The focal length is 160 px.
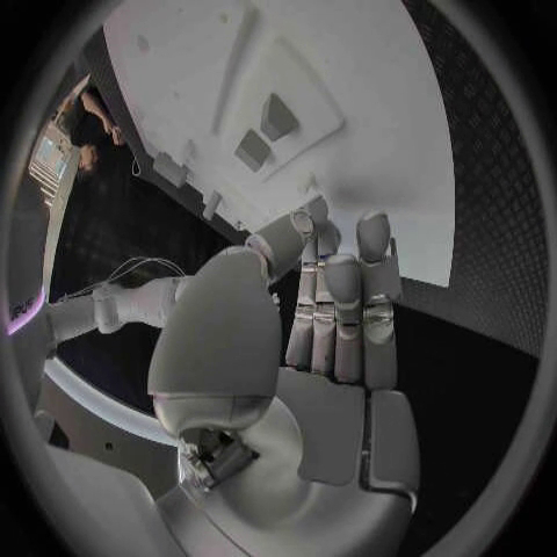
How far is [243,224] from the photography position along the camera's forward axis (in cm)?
29.3

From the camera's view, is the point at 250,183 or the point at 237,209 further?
the point at 237,209

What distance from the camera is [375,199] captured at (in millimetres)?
103

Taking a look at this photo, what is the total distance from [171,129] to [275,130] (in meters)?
0.169

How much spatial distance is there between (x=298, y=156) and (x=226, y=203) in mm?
169

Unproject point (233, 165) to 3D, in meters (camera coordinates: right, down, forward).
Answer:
(-0.054, -0.103, 0.157)

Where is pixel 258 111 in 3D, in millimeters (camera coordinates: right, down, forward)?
(-15, -89, 82)

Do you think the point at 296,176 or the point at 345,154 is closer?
the point at 345,154

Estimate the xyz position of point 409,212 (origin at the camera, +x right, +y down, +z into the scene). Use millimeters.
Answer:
(96, -39, 91)

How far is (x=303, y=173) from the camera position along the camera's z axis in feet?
0.405

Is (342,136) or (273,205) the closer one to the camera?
(342,136)

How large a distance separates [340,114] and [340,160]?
2.9 cm

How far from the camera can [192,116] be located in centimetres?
10.1

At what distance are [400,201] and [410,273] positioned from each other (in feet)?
0.317

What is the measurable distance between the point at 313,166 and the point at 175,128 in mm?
168

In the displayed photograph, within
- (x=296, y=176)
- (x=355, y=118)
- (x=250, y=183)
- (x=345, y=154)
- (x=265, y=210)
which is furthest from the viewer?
(x=265, y=210)

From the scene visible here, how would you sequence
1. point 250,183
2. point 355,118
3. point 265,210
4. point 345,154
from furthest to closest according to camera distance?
point 265,210, point 250,183, point 345,154, point 355,118

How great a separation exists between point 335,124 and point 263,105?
0.046m

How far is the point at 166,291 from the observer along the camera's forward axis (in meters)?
0.346

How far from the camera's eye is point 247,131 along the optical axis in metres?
0.099

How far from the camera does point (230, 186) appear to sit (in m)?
0.200

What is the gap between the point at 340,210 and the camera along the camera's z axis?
140mm

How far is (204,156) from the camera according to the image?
0.542 feet
